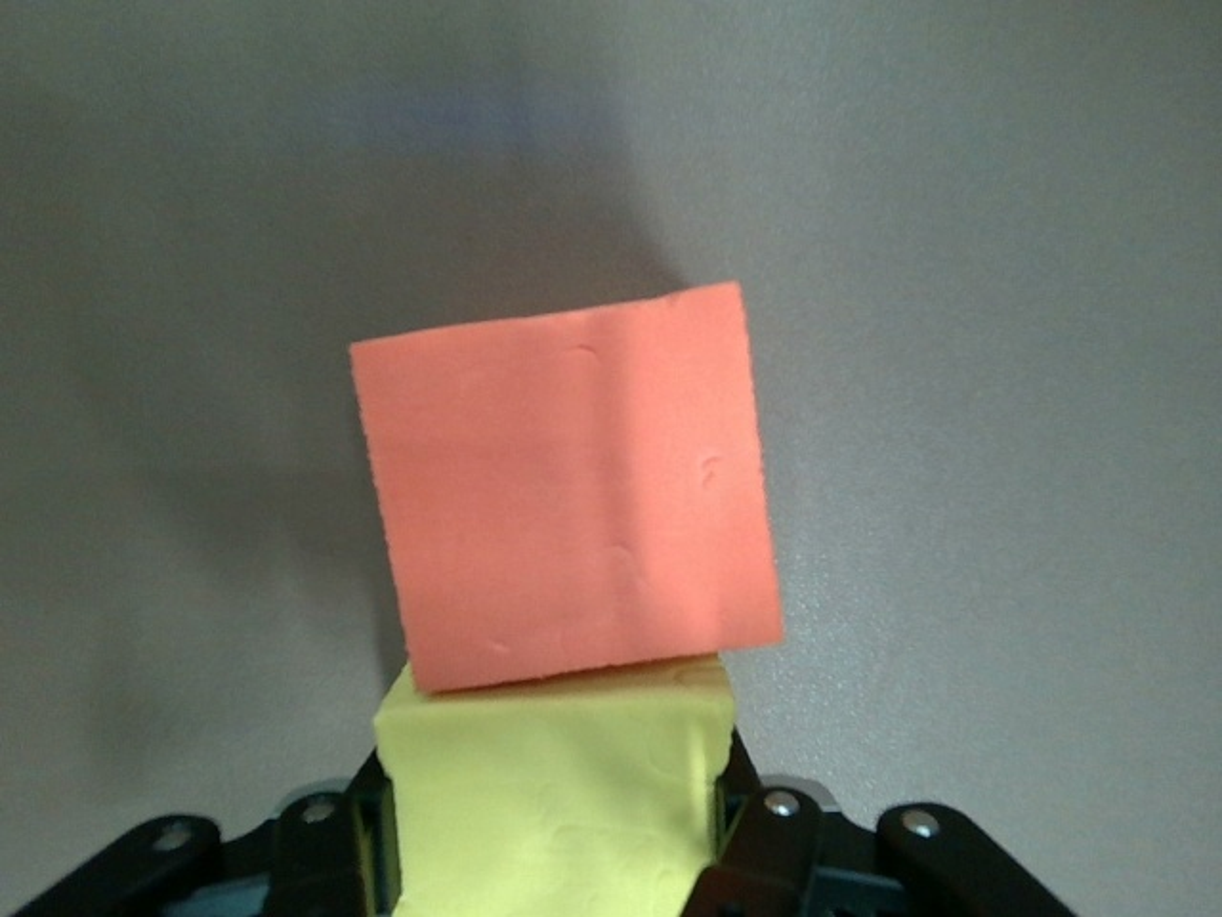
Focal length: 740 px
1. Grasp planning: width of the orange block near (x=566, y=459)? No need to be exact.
6 cm
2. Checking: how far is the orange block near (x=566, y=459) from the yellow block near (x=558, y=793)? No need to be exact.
6 cm
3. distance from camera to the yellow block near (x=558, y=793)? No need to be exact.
12 cm
